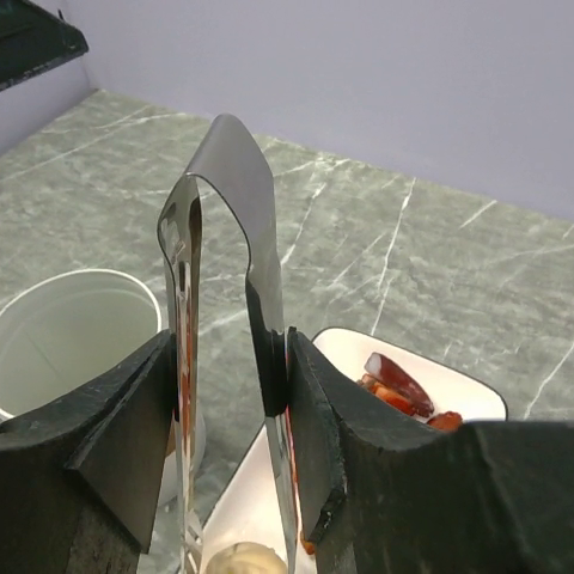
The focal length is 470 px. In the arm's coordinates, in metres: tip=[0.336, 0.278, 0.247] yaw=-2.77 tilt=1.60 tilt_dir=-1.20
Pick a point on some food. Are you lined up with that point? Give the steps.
Food: at (244, 556)
Going straight down, the gripper lands at: (276, 532)
Gap right in the image: about -0.019 m
Gap up in the image: about -0.019 m
Image right, in the arm's axes = (cos(yaw), sin(yaw)) = (cos(-2.77), sin(-2.77)) = (-0.932, -0.363)
Image up, in the arm's axes = (-sin(yaw), cos(yaw)) = (0.363, -0.932)
Move = gap right * image right + gap up * image up = -0.019 * (-0.932, -0.363) + (-0.019) * (0.363, -0.932) = (0.011, 0.025) m
New position = tip + move = (0.336, 0.278) + (0.011, 0.025) = (0.347, 0.303) m
Length of the move = sqrt(0.011^2 + 0.025^2) = 0.027 m
Lined up (within 0.02 m)? 0.027 >= 0.02, so no
